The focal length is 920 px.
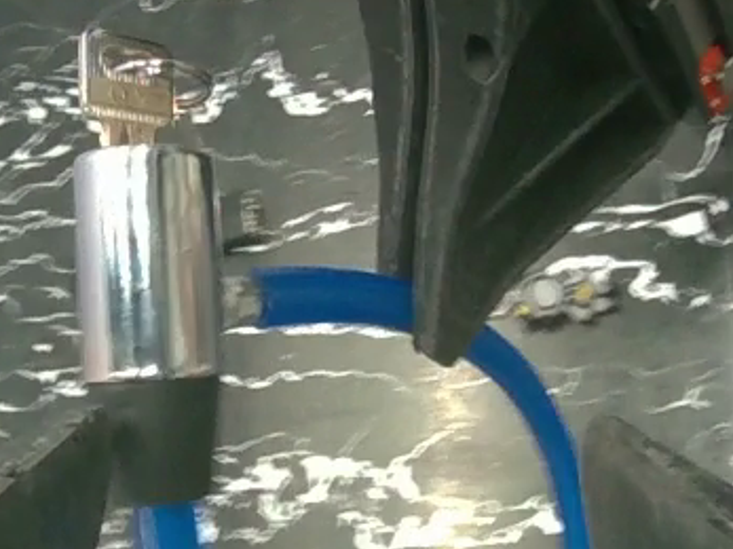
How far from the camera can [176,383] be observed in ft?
0.509

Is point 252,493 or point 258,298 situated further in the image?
point 252,493

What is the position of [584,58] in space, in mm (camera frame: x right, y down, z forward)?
(45, -45, 193)

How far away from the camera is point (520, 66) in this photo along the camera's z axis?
184mm

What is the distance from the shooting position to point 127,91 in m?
0.165

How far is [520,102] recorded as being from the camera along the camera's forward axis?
0.191 m

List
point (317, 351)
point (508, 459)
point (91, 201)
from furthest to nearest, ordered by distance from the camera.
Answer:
point (317, 351)
point (508, 459)
point (91, 201)

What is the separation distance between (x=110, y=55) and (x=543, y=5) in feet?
0.269

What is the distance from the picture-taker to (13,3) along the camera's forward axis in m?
0.717

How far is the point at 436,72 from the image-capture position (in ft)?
0.609

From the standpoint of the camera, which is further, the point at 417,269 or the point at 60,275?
the point at 60,275

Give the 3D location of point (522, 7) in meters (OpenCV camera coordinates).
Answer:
(0.029, -0.050, 0.175)

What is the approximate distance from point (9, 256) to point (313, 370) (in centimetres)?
24.9

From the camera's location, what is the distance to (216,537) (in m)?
0.548

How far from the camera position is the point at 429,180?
7.80 inches

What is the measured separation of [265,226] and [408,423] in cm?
16.3

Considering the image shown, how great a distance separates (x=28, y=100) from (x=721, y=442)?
1.747 feet

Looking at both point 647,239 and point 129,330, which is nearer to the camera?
point 129,330

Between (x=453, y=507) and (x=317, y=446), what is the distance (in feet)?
0.294

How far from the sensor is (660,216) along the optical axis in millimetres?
537

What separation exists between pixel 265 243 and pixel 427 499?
0.642 feet

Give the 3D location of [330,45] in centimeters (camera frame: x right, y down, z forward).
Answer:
(-2.5, -15.5, 62.9)

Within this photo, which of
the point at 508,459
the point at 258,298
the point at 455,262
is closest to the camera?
the point at 258,298
